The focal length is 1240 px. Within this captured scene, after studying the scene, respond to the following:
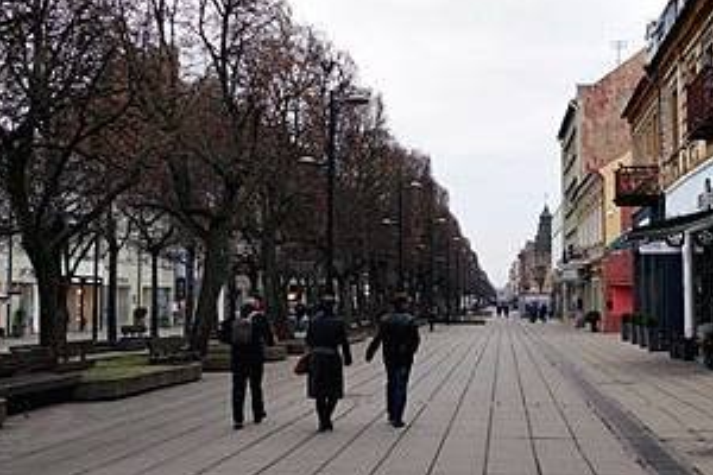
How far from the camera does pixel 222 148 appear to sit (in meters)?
31.6

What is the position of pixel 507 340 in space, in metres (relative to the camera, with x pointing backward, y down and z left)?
(-51.83, 4.36, -6.35)

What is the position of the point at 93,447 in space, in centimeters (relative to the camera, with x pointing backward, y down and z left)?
(-1481, 242, 301)

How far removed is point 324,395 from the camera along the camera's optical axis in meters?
15.9

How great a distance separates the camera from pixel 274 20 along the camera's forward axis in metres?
34.7

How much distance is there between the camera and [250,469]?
12.5m

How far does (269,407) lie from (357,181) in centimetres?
3239

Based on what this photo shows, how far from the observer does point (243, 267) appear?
46.7 metres

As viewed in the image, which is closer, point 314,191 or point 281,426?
point 281,426

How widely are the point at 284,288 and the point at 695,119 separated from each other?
102 feet

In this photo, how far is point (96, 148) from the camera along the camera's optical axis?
932 inches

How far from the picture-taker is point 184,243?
44501 millimetres

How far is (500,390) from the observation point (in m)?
23.0

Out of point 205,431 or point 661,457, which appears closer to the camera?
point 661,457

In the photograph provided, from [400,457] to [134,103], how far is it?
11.1 meters

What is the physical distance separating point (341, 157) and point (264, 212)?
1080 cm

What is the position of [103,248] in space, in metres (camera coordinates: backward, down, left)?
(-65.08, 0.51, 12.83)

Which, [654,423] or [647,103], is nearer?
[654,423]

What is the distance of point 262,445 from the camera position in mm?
14670

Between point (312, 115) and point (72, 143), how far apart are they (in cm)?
2045

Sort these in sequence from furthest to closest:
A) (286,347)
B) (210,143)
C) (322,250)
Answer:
(322,250) → (286,347) → (210,143)

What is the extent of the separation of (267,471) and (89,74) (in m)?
10.7

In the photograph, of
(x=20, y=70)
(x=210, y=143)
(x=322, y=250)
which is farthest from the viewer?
(x=322, y=250)
